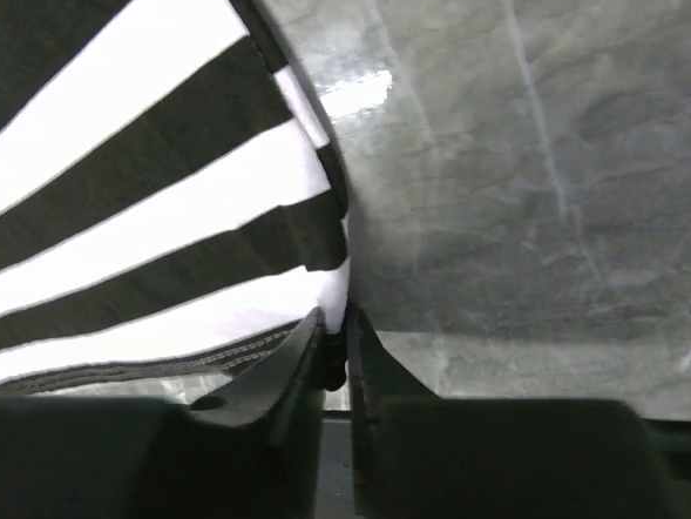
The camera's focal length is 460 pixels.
1. Which one's nearer, the point at (617,26) or the point at (114,135)?
(A) the point at (617,26) (B) the point at (114,135)
(A) the point at (617,26)
2. What's the depth of the point at (506,285) in this frame?
(A) 1.4 cm (B) 5.9 cm (C) 12.2 cm (D) 2.8 cm
(C) 12.2 cm
3. What's the depth to the point at (442,152)?
(A) 22.5 cm (B) 4.7 cm (C) 2.2 cm (D) 10.3 cm
(D) 10.3 cm
4. Camera-to-point at (174,126) range?
(A) 24.3 cm (B) 11.8 cm
(B) 11.8 cm
5. If you measured from the camera, would the point at (191,179) or the point at (153,385) be closer?
(A) the point at (153,385) (B) the point at (191,179)
(B) the point at (191,179)
